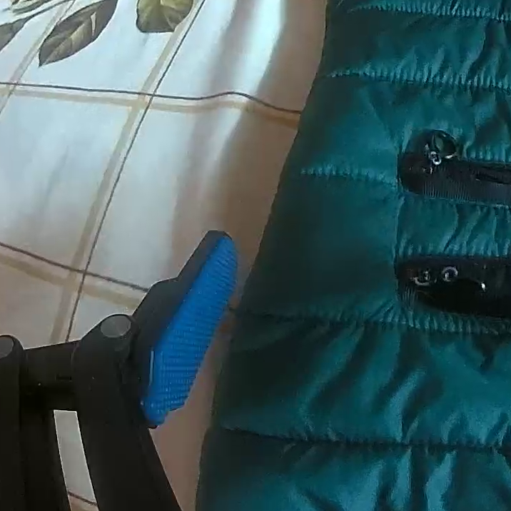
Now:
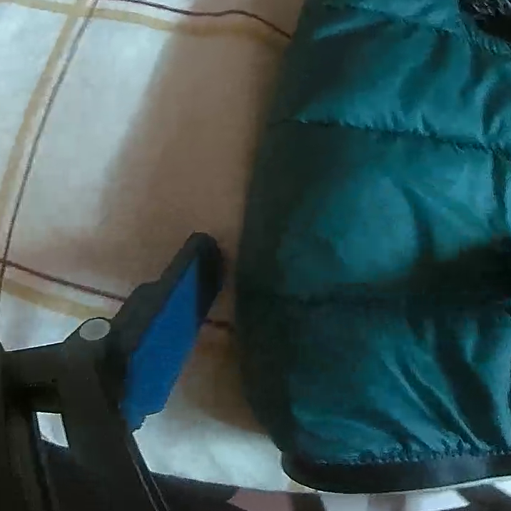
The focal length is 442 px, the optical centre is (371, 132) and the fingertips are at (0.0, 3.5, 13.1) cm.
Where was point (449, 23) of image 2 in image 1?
[381, 311]
